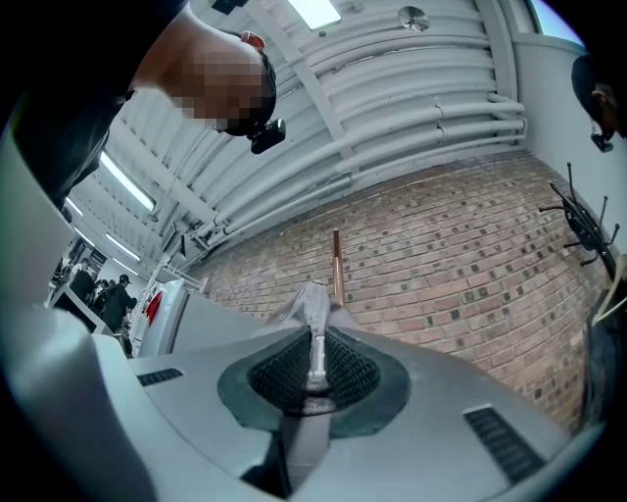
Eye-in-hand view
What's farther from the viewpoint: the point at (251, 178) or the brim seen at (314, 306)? The point at (251, 178).
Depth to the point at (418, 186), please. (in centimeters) About 92.0 cm.
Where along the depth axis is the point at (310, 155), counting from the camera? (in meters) About 0.993 m.
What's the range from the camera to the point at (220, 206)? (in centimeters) About 181.0 cm.
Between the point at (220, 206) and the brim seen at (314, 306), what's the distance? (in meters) About 2.240 m.
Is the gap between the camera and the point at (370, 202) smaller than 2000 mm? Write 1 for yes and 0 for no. 1
